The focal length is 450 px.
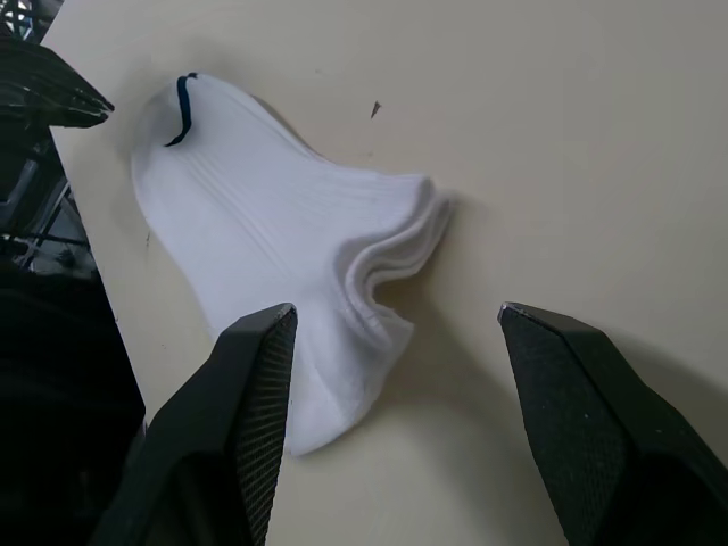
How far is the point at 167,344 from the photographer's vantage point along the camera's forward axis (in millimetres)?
218

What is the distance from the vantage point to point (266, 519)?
0.072 meters

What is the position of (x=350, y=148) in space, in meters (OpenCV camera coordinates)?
(-0.005, -0.049, 0.181)

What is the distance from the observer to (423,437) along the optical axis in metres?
0.125

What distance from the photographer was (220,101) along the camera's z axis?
0.228 metres

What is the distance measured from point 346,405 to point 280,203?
0.089 m

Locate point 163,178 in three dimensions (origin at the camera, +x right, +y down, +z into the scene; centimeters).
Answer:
(-11.1, -5.1, 24.6)

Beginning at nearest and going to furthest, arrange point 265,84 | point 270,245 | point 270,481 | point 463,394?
point 270,481 < point 463,394 < point 270,245 < point 265,84

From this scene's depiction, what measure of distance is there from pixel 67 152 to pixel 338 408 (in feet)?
1.301

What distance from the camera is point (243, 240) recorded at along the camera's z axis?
0.187 metres

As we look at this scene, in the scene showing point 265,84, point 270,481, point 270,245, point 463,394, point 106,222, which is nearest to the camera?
point 270,481

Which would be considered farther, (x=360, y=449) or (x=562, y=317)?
(x=360, y=449)

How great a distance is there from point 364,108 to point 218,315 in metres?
0.106

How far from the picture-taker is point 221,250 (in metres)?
0.196

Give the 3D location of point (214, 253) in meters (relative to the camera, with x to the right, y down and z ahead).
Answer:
(-0.067, -0.008, 0.200)

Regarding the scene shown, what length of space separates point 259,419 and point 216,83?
0.214 metres

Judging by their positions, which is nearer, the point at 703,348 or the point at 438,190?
the point at 703,348

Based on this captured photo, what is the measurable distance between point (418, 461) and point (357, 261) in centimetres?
5.9

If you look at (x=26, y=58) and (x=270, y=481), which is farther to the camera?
(x=26, y=58)

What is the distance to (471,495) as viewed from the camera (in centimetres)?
11.4

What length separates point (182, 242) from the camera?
220mm

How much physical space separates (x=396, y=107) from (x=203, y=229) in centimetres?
10.6

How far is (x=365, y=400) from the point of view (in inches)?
5.07
